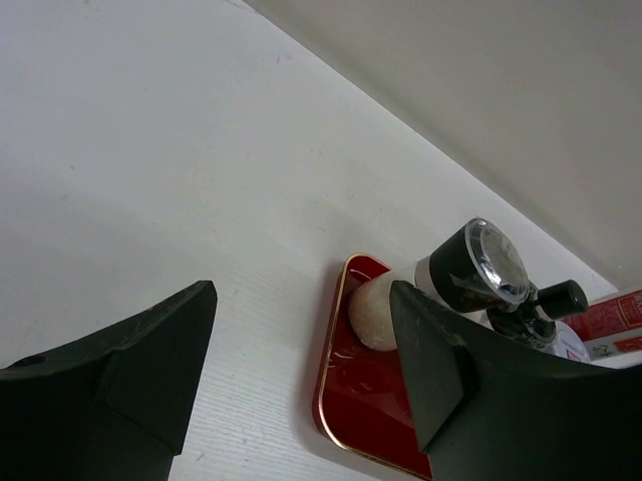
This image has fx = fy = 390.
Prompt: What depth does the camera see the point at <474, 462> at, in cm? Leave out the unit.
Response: 7.4

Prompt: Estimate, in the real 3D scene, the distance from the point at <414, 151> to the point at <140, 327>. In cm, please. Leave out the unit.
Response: 51.3

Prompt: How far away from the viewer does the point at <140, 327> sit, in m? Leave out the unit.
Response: 0.096

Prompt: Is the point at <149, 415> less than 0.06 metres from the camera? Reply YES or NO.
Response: NO

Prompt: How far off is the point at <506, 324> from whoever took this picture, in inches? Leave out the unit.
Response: 11.5

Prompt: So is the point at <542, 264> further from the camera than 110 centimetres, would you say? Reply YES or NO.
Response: NO

